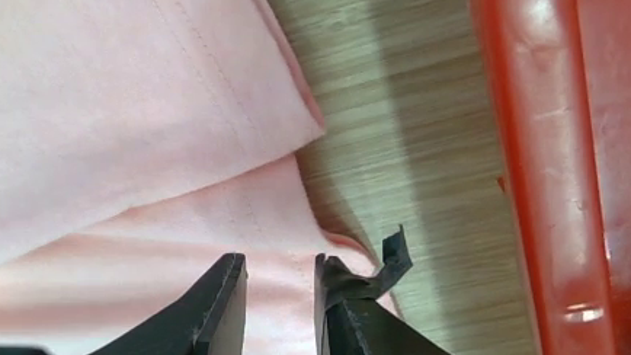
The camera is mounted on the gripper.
Operator: Sideways distance, fingertips to the cloth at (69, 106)? [cm]
Robot: Left 6.9cm.
Operator: Give the along-axis distance from the fingertip plane to the cloth. [cm]
Robot: 5.9cm.
